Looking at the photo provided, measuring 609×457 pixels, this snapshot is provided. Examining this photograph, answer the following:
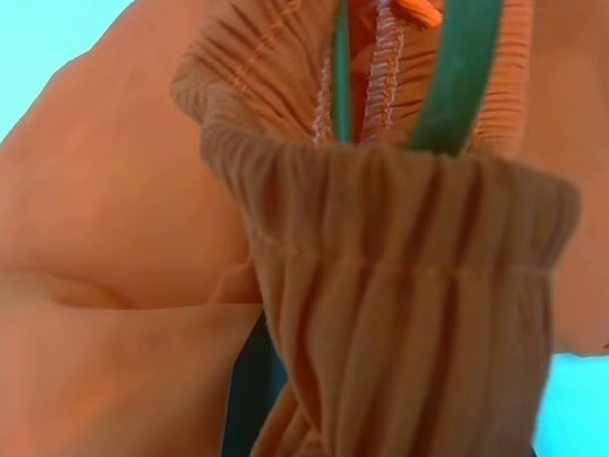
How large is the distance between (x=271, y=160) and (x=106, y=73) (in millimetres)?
99

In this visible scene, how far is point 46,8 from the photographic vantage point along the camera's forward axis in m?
0.201

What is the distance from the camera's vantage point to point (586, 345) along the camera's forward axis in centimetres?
14.1

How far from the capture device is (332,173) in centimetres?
6.2

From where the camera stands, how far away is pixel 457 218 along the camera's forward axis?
6.0cm

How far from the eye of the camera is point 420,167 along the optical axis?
0.198 feet

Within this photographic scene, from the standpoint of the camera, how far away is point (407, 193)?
0.061 metres

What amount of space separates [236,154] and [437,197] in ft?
0.087

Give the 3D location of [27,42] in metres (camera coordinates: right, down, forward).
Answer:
(-0.110, -0.074, 0.200)

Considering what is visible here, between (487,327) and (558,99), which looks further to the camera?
(558,99)

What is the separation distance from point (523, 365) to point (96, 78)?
0.129 metres

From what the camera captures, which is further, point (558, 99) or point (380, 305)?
point (558, 99)

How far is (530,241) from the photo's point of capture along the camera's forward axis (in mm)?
62

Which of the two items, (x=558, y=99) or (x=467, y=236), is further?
(x=558, y=99)

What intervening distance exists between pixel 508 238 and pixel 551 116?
10.1 cm

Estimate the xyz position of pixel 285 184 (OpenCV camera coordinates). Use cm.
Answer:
(-0.2, -0.6, 6.3)

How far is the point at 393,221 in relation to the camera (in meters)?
0.061

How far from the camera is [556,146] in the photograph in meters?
0.143

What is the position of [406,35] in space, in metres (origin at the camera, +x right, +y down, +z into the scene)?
(0.019, -0.036, 0.095)

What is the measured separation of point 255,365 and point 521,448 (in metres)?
0.036
